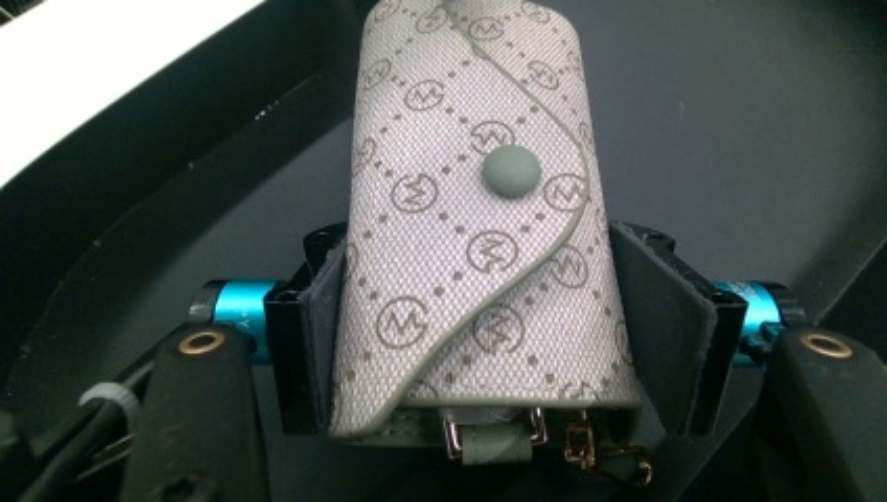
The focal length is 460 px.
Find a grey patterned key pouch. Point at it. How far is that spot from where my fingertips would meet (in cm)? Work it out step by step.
Where the fingertips would meet: at (482, 281), depth ≈ 11.4 cm
Grey patterned key pouch: at (482, 346), depth ≈ 7.7 cm
Forward = object depth − fingertip depth = 7.7 − 11.4 = -3.7 cm
Right of the fingertips ≈ -0.3 cm
Down from the fingertips ≈ 0.9 cm
Total distance = √(forward² + right² + down²) = √((-3.7)² + (-0.3)² + 0.9²) = 3.8 cm
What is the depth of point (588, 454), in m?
0.079
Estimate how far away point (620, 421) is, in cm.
8.2
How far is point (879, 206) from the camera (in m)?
0.121
